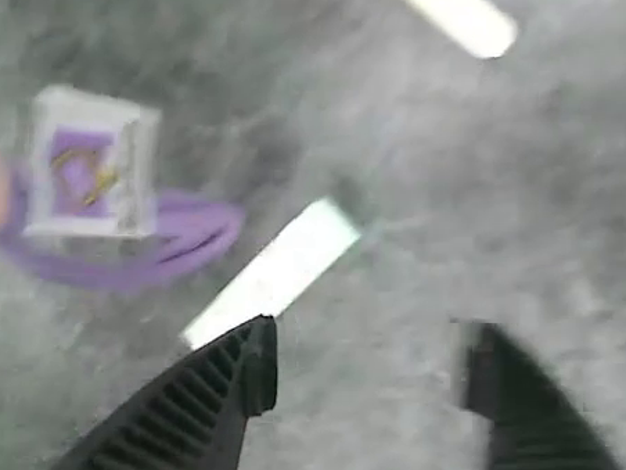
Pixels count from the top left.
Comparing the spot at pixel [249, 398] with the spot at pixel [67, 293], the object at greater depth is the spot at pixel [67, 293].
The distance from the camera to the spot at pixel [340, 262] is 192 millimetres.
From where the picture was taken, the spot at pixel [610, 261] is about 177 millimetres away.
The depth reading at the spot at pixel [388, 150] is 187 millimetres.
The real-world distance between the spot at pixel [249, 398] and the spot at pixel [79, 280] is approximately 114 millimetres.
